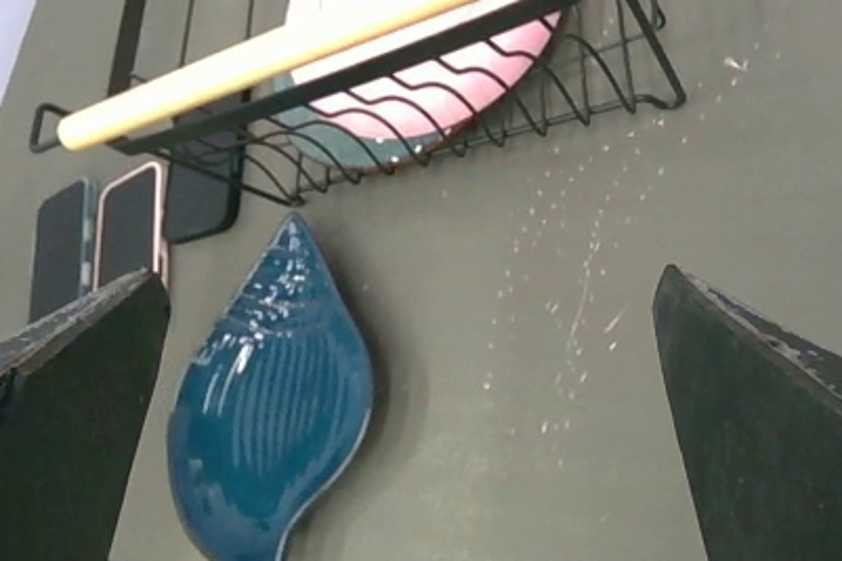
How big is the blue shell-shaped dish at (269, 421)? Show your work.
Physical size ≈ 16.5 cm
Edges: (192, 536), (341, 300)
Size in pixels = √((341 − 192)² + (536 − 300)²) = 279 px
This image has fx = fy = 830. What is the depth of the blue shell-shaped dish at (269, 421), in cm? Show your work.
Distance = focal length × physical size / size in pixels = 830 × 16.5 / 279 = 49.1 cm
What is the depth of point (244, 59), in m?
0.348
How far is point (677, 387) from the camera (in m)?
0.137
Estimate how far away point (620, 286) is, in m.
0.433
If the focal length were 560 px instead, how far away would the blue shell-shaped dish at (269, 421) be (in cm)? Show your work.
Distance = focal length × physical size / size in pixels = 560 × 16.5 / 279 = 33.1 cm
